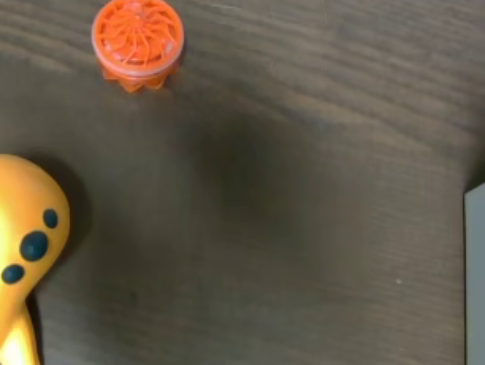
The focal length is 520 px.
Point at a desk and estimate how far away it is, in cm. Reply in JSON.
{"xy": [297, 210], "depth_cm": 29.5}
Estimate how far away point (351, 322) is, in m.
0.28
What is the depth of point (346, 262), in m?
0.29
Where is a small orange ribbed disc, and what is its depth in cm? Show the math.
Position in the image: (137, 42)
Edges: (92, 42), (183, 42)
Size in pixels = 183 - 92 = 91 px
True size ≈ 5.0 cm
Distance = focal length × true size / size in pixels = 520 × 5.0 / 91 = 28.6 cm
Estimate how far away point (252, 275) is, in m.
0.28
